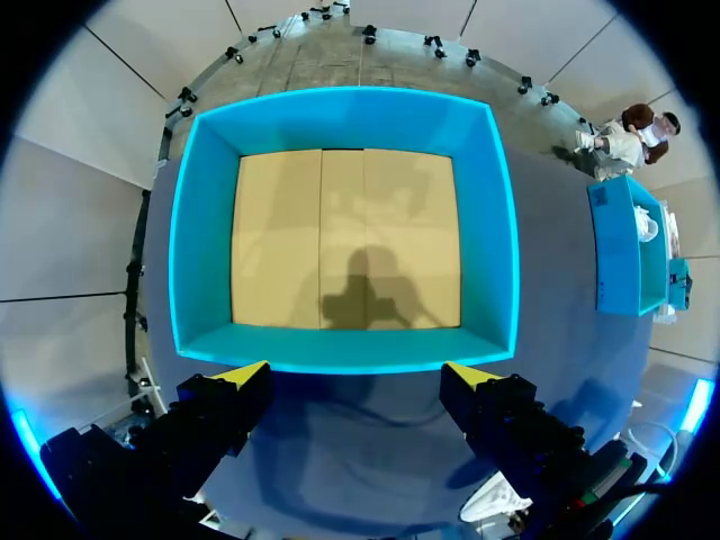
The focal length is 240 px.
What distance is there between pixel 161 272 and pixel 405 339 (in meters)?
0.447

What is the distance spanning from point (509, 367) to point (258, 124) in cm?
55.9

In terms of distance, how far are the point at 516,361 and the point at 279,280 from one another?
435mm

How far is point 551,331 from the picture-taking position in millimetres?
346

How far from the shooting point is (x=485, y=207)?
0.257 m

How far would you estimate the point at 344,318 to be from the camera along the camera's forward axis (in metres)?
0.339

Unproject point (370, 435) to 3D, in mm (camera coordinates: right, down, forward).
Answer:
(22, 276, 343)

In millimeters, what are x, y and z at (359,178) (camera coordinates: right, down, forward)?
(2, -147, 339)

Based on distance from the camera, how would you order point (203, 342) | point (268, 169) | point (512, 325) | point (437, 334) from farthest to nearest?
1. point (268, 169)
2. point (437, 334)
3. point (203, 342)
4. point (512, 325)

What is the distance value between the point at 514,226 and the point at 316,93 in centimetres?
26.1

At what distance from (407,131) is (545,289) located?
368 millimetres

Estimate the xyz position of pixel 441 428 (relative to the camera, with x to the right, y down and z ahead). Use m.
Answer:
(0.150, 0.273, 0.344)

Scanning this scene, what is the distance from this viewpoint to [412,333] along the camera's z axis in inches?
12.42

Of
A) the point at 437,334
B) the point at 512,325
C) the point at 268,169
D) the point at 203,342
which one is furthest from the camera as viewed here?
the point at 268,169

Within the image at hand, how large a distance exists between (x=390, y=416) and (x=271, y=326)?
243mm

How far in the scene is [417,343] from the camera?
26.9 centimetres

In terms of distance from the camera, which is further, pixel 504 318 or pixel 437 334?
pixel 437 334

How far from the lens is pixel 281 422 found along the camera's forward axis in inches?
13.46

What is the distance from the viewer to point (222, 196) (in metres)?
0.301

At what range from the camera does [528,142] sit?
1129mm

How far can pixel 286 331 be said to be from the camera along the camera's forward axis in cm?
32.1

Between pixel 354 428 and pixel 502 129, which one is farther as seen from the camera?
pixel 502 129

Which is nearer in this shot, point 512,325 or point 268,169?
point 512,325
